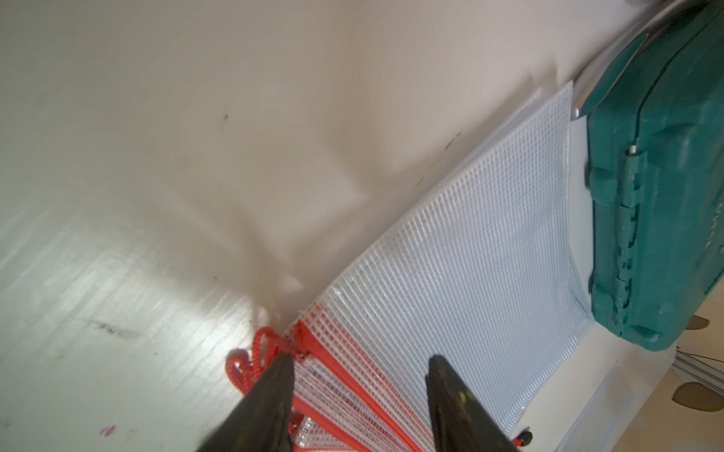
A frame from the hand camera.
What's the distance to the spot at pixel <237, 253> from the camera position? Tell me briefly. It's 9.5 centimeters away.
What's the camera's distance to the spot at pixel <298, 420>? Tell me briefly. Approximately 13.2 centimeters.
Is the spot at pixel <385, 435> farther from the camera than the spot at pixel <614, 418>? No
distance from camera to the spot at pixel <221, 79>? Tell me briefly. It's roughly 7.7 centimeters from the lens.
